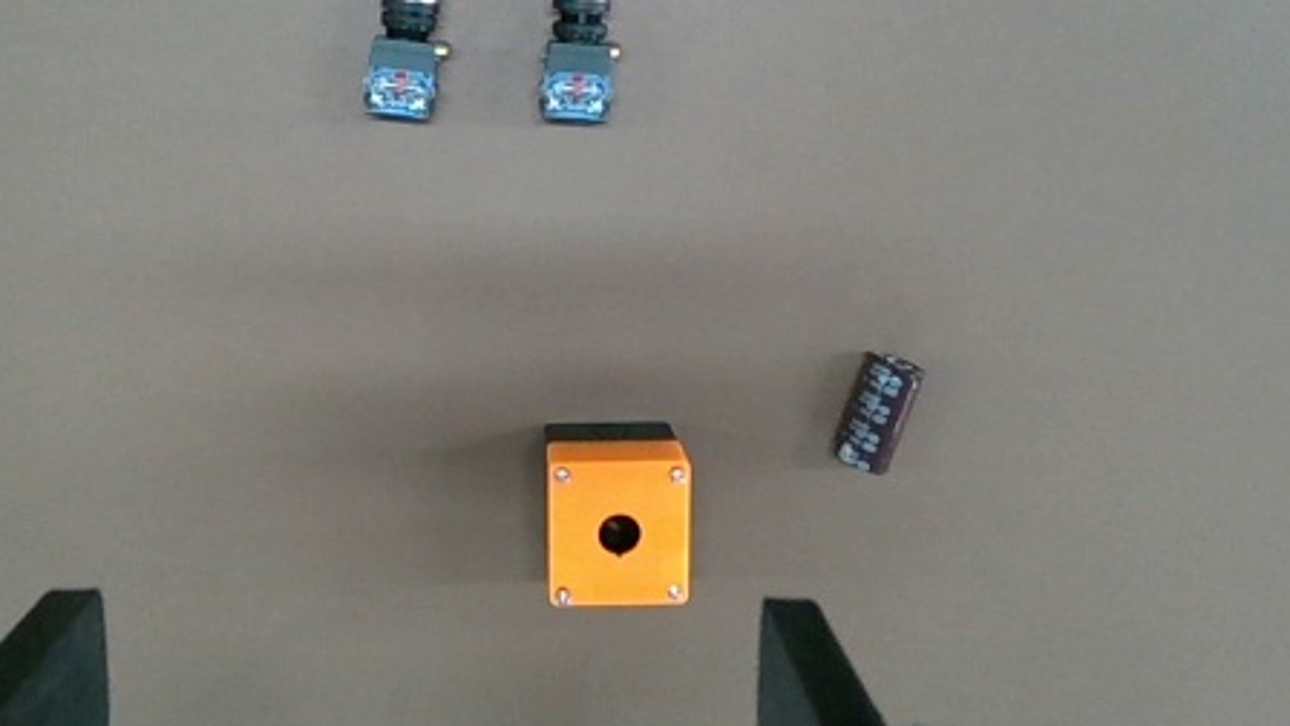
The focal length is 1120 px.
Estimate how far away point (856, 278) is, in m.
0.61
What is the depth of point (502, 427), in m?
0.62
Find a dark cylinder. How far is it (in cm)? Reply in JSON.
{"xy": [876, 410], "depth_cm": 60.3}
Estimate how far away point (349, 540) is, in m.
0.63
